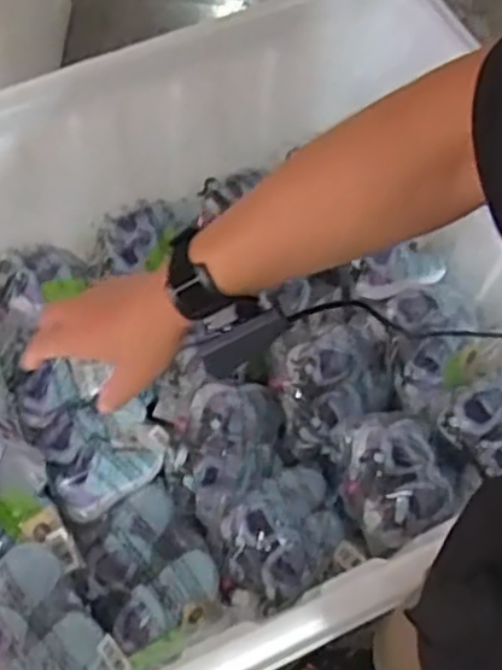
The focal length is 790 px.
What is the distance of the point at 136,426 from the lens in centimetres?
104.6

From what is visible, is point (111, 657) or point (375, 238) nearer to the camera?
point (375, 238)

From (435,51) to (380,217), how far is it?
735mm

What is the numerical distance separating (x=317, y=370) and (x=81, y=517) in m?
0.37

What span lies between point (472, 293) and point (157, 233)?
0.47 m

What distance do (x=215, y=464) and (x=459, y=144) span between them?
0.68 metres

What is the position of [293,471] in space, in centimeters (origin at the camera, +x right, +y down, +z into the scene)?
(5.7, 18.4, 106.2)

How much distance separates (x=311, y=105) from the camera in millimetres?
1165

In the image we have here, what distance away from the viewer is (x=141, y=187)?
3.889 feet

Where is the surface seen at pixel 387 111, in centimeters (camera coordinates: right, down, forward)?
(7.4, -12.1, 43.7)

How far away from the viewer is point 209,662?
0.72 m

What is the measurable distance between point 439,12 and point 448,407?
52.7 cm

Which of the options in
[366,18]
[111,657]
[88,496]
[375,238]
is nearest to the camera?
[375,238]

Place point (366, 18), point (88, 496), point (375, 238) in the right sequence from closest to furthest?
point (375, 238) < point (88, 496) < point (366, 18)

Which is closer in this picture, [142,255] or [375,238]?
[375,238]

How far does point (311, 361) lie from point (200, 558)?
11.78 inches

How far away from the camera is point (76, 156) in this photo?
1.09 m

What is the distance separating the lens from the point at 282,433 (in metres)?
1.15

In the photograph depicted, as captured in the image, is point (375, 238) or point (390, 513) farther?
point (390, 513)

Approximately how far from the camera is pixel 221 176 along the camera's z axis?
3.978 ft

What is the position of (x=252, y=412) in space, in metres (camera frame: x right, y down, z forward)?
(0.002, 0.106, 1.076)

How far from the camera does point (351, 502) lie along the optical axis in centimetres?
105.4

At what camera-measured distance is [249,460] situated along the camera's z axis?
106.1 centimetres
